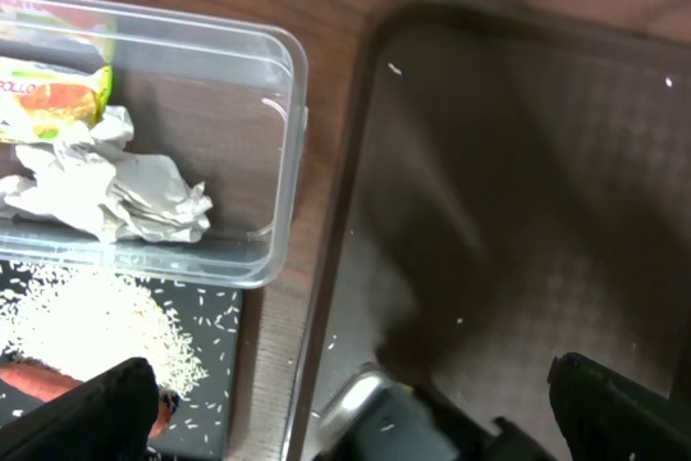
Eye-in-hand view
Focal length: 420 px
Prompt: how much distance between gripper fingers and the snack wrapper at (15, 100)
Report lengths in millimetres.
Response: 315 millimetres

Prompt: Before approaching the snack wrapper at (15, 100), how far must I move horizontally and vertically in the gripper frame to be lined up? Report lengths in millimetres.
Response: 226 millimetres to the left, then 29 millimetres up

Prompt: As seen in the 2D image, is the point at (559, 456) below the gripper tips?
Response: yes

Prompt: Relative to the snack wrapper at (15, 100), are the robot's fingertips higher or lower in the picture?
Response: lower

